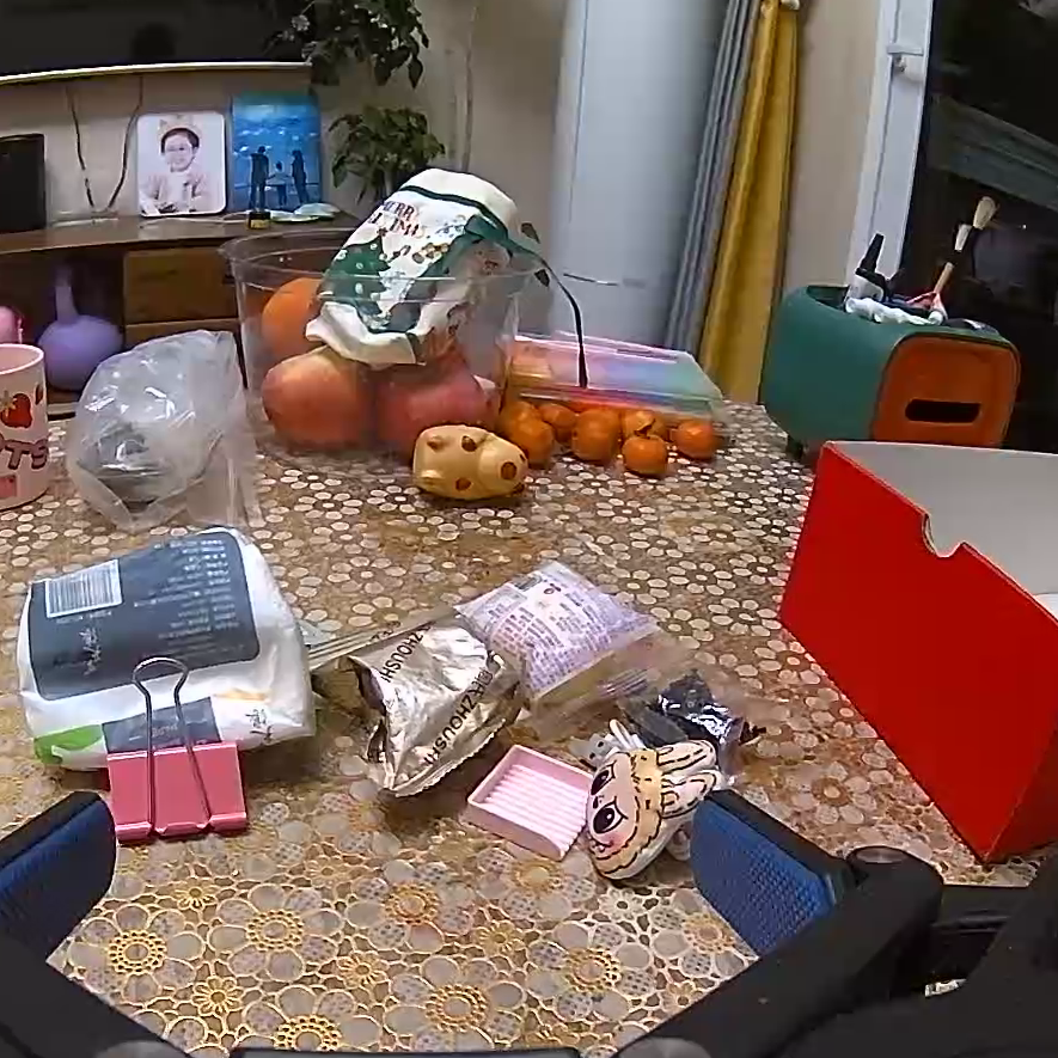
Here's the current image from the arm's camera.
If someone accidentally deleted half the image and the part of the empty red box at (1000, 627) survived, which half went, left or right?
Left
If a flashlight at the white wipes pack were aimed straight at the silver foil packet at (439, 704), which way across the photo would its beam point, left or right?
Right
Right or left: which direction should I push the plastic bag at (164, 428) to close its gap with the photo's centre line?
Right
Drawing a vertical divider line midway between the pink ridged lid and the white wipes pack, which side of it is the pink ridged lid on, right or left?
Right
